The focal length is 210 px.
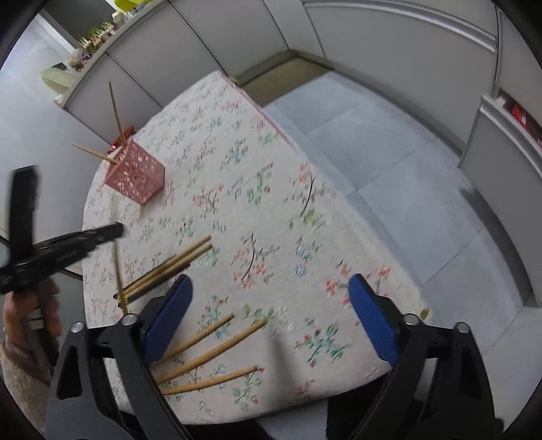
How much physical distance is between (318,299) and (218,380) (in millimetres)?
131

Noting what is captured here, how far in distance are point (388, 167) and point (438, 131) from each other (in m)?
0.235

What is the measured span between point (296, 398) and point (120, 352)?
0.479 ft

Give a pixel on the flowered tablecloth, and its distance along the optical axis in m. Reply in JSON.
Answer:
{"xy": [271, 210], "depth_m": 0.213}

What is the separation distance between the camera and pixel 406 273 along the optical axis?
143 millimetres

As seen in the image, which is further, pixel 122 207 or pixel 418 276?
pixel 122 207

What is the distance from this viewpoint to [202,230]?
0.813ft

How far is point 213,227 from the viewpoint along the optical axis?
241 mm

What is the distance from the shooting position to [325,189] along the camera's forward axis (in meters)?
0.196

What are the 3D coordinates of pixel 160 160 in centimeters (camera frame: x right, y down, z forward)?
(-24.0, -13.2, 39.4)

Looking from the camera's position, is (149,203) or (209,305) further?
(149,203)

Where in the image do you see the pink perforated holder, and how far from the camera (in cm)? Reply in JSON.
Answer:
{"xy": [136, 178], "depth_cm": 29.9}

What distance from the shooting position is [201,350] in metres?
0.182

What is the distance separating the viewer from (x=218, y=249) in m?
0.225

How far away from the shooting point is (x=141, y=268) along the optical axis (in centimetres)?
28.0

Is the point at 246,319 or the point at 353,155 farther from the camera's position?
the point at 353,155

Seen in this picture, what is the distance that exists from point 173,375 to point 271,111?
2.988 feet

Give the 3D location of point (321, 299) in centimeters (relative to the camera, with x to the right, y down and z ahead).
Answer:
(4.0, 6.3, 15.6)

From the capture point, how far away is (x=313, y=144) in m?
0.639
